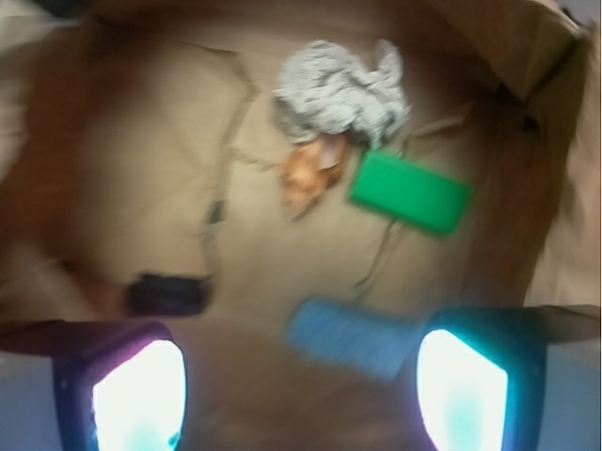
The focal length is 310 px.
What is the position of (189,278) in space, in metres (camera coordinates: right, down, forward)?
(-0.062, 0.031, 0.199)

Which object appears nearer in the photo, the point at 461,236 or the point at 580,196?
the point at 580,196

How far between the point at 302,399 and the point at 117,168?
194mm

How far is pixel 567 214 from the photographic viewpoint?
86 millimetres

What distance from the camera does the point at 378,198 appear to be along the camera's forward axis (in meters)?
0.172

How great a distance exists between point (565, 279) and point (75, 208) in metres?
0.252

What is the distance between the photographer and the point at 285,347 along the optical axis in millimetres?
202

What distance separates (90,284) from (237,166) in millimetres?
126

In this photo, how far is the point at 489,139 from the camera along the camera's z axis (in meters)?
0.174

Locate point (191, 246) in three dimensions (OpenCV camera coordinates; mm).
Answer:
(-60, 11, 198)

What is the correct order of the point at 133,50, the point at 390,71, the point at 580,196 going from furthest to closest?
the point at 133,50 > the point at 390,71 > the point at 580,196

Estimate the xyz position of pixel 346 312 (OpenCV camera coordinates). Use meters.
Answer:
(0.037, 0.050, 0.189)

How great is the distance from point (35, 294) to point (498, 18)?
30.2cm

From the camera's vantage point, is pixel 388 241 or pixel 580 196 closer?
pixel 580 196

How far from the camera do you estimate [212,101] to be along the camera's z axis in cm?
19.0

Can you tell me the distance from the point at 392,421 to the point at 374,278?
9.9 centimetres

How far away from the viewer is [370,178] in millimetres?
171

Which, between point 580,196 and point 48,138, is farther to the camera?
point 48,138

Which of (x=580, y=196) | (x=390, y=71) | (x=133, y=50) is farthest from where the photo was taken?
(x=133, y=50)

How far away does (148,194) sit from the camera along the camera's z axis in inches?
7.72

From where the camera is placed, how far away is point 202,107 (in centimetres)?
19.1

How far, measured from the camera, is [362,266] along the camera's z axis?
0.640ft

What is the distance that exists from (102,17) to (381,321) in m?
0.262
